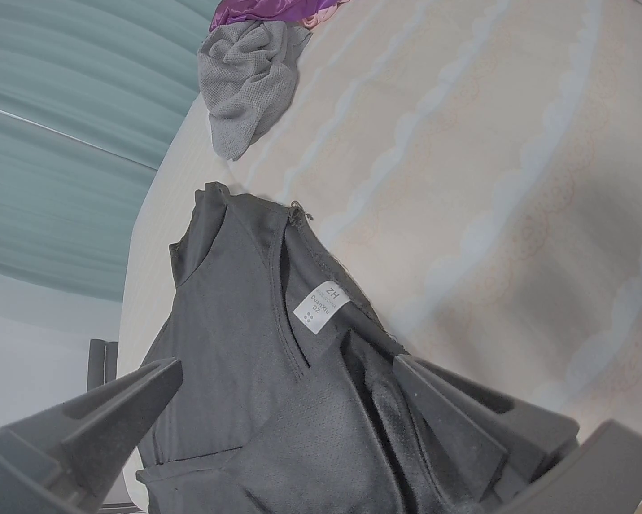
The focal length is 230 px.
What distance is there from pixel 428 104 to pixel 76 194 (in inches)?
83.38

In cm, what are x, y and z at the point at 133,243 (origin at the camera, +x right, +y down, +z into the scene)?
(-102.4, -6.6, 102.0)

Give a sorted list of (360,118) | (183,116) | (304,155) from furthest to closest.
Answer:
(183,116) → (304,155) → (360,118)

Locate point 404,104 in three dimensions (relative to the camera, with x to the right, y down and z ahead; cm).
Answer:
(6.4, -10.8, 14.8)

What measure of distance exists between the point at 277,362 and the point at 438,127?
7.59 inches

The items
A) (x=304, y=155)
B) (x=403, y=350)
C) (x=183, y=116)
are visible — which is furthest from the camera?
(x=183, y=116)

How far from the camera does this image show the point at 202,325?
0.808 ft

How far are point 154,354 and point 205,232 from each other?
27.2 centimetres

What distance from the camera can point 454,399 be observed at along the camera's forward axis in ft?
0.200

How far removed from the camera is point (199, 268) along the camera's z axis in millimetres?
279

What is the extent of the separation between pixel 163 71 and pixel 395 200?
1.595 metres

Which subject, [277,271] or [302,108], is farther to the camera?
[302,108]

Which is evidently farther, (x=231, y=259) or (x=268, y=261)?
(x=231, y=259)

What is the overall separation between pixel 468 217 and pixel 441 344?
0.212 ft

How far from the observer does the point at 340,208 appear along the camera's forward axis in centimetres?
16.7

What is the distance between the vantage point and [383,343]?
0.380 feet

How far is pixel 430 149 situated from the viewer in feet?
0.431

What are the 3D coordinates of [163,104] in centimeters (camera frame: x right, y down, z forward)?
(-93.3, -93.8, 104.0)

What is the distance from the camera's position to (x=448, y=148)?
12.4 cm

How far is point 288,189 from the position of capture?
0.208 meters

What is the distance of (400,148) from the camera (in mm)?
145

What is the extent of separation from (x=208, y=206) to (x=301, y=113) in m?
0.157

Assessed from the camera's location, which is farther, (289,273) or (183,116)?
(183,116)
